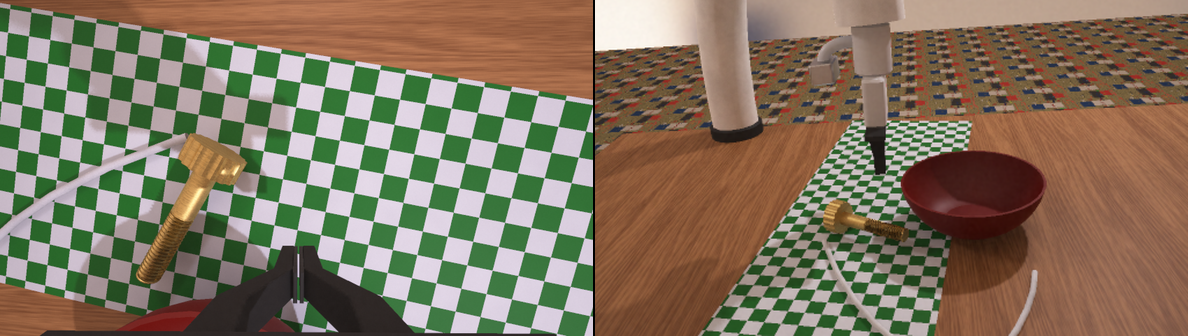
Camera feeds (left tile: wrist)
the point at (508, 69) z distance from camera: 15 centimeters
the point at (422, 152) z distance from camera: 16 centimeters
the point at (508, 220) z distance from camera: 16 centimeters
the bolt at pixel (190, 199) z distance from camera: 14 centimeters
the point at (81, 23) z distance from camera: 17 centimeters
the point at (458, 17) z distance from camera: 15 centimeters
